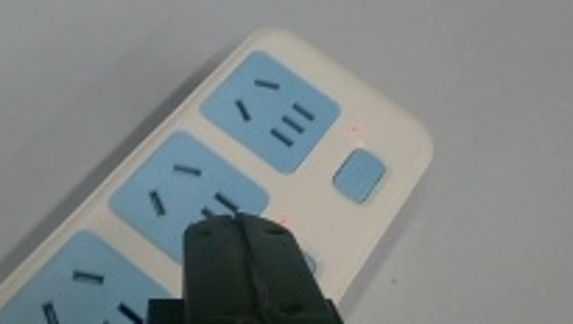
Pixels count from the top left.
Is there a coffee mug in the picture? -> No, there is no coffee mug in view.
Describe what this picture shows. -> A dark gripper is in front of a white power strip with blue socket panels and blue buttons, lying on a grey surface.
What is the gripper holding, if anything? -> Nothing that can be seen
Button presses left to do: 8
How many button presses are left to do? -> 8 button presses
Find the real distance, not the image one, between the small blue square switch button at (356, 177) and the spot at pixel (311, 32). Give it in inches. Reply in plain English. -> About 3.4 in, straight-line.
